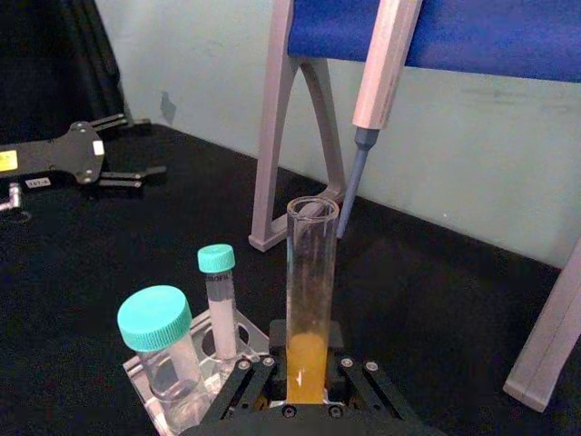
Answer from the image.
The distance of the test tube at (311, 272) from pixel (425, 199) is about 35.9 cm.
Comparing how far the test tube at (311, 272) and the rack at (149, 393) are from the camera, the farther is the rack.
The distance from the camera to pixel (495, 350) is 28.5 cm.
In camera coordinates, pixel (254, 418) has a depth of 9.8 cm.
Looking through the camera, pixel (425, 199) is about 43.7 cm away.
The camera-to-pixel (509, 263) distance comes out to 36.8 cm.
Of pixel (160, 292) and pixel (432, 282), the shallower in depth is pixel (160, 292).
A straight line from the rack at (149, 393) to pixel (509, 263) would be 35.5 cm long.
